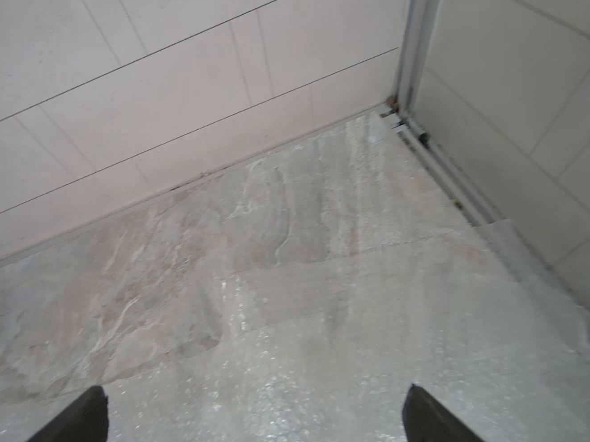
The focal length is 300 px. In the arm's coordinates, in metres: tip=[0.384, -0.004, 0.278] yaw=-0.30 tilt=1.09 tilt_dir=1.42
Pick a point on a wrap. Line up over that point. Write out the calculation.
Wrap: pixel (299, 408)
Going straight down, the gripper lands at: (323, 429)
Error right in the image ≈ -0.023 m
Error up in the image ≈ 0.017 m
Image right, in the arm's axes = (cos(yaw), sin(yaw)) = (cos(-0.30), sin(-0.30)) = (0.955, -0.296)
Image up, in the arm's axes = (-sin(yaw), cos(yaw)) = (0.296, 0.955)
Move = error right · image right + error up · image up = -0.023 · (0.955, -0.296) + 0.017 · (0.296, 0.955) = (-0.017, 0.023) m
New position = tip + move = (0.384, -0.004) + (-0.017, 0.023) = (0.367, 0.019) m
Length of the move = √((-0.017)² + 0.023²) = 0.029 m
Lined up before the move (within 0.02 m)? 0.029 ≥ 0.02, so no
